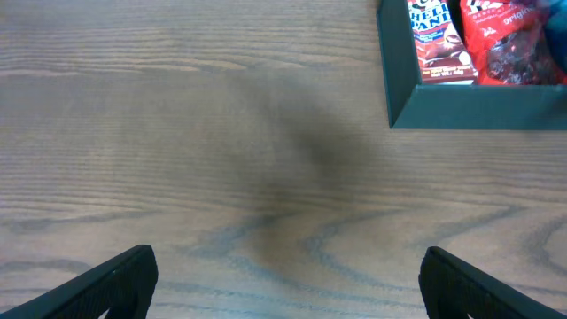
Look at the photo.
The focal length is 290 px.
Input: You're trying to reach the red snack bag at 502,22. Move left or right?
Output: right
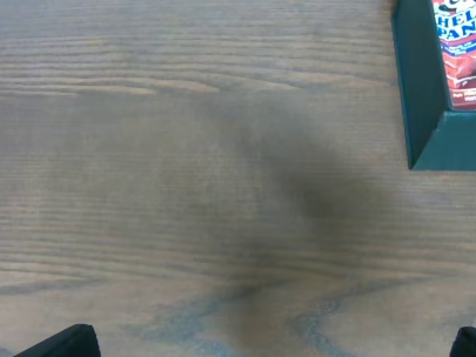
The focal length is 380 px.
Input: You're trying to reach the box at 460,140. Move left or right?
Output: right
